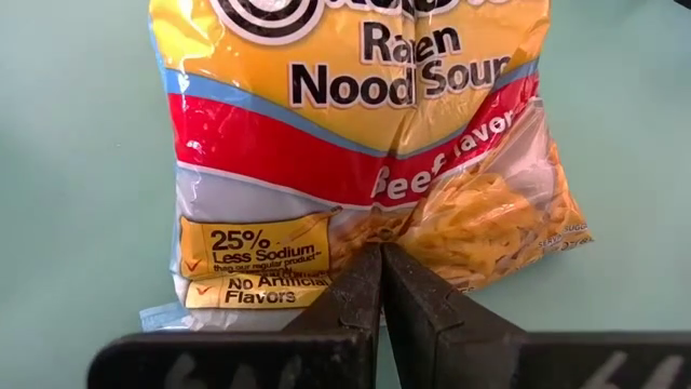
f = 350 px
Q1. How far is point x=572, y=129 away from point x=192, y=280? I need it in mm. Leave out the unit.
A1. 152

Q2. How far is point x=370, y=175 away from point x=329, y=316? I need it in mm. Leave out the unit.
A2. 38

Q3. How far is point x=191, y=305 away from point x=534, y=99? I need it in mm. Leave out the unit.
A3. 104

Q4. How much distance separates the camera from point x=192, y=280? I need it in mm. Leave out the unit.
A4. 85

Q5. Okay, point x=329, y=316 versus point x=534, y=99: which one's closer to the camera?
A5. point x=329, y=316

